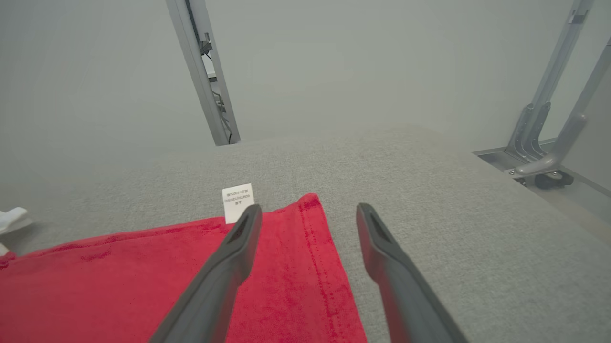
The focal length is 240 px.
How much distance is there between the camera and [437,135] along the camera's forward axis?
1.169ft

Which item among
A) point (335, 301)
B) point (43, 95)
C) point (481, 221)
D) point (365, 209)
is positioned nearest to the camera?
point (365, 209)

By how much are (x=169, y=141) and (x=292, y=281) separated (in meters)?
0.610

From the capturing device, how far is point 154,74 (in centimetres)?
52.5

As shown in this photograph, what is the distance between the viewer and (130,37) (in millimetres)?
478

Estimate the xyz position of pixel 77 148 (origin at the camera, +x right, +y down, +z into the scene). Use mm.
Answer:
(-570, -104, 574)

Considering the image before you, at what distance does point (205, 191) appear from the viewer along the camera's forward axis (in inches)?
9.68

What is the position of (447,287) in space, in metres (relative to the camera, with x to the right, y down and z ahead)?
(0.092, 0.063, 0.150)

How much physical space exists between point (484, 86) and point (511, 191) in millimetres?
643

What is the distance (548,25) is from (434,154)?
74.0 cm

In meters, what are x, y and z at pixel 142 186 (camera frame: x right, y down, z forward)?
(-0.185, -0.005, 0.267)

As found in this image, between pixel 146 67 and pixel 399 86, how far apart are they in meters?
0.627

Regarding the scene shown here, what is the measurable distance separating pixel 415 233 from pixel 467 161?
0.526 ft

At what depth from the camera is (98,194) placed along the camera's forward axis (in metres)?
0.262

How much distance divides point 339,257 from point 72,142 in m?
0.740

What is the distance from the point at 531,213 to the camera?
20.4 centimetres

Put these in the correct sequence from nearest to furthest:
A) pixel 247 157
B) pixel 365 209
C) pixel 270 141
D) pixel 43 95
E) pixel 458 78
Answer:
pixel 365 209
pixel 247 157
pixel 270 141
pixel 43 95
pixel 458 78

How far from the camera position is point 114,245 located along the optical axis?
0.184 metres

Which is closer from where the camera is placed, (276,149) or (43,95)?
(276,149)

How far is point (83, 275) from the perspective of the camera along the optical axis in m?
0.165

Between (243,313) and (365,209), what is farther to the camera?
(243,313)

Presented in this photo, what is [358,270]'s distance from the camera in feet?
0.526
